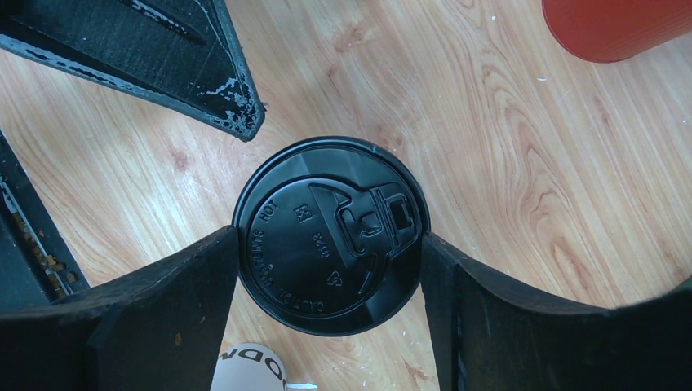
[INFO] measured fingertip distance to the black lid seen at (332,220): 11 mm
